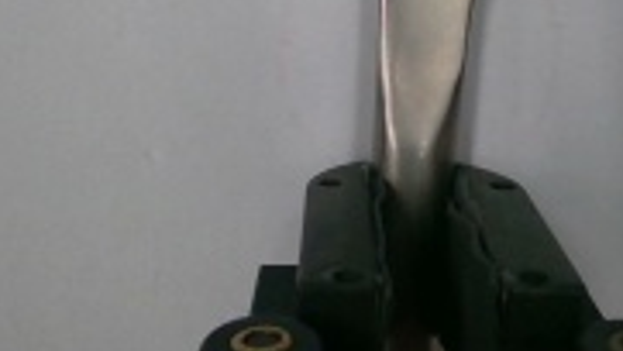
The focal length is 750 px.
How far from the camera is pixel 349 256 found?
0.076 metres

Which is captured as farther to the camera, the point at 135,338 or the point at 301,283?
the point at 135,338

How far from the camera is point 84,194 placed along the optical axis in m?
0.118

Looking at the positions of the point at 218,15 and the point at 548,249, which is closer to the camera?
the point at 548,249

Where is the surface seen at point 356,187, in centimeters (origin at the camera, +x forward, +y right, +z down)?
(9.2, 0.6, 0.1)

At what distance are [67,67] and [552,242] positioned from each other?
0.077 meters

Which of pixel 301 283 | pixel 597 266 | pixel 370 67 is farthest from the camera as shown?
pixel 597 266

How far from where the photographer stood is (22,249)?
120 mm

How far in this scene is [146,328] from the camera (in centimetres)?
12.2

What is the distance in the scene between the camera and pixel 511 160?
102mm

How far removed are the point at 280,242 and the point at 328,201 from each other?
0.031 meters

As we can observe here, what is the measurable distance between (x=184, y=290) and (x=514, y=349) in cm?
6.4

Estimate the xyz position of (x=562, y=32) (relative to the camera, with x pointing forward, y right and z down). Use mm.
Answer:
(110, 37, -21)

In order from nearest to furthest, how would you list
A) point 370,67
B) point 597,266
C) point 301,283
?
point 301,283, point 370,67, point 597,266

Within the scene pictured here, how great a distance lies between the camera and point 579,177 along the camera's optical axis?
113mm

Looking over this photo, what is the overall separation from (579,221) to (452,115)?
3.4 centimetres

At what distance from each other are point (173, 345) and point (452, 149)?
0.058 m

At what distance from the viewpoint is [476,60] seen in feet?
0.316

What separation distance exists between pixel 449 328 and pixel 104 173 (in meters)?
0.060

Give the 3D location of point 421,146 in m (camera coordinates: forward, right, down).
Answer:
(0.095, 0.014, -0.004)

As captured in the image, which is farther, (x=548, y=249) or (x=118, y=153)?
(x=118, y=153)

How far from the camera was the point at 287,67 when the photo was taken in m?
0.114

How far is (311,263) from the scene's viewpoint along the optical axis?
7.5 centimetres
